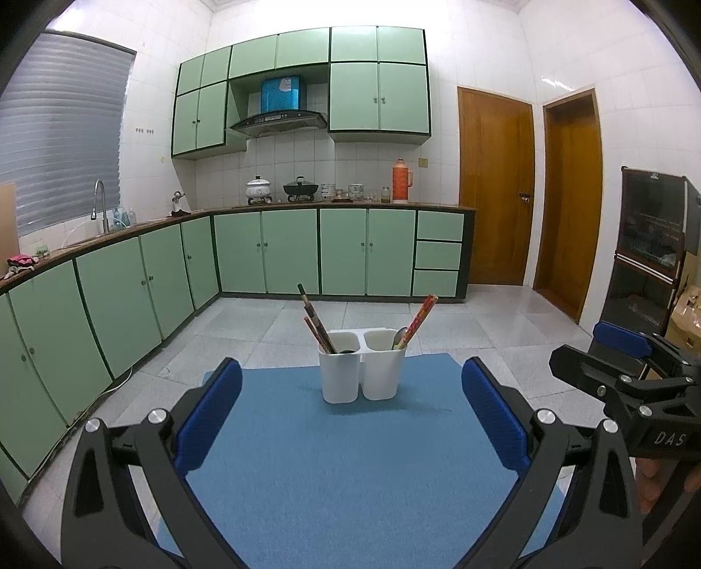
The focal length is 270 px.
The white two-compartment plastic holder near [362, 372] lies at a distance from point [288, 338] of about 1.274 m.
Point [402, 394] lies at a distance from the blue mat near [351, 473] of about 0.204 m.
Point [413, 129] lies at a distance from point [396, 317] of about 1.447 m.
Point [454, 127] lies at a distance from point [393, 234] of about 1.318 m.
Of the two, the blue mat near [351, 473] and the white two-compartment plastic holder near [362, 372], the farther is the white two-compartment plastic holder.
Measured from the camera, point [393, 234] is 1.974 m away.
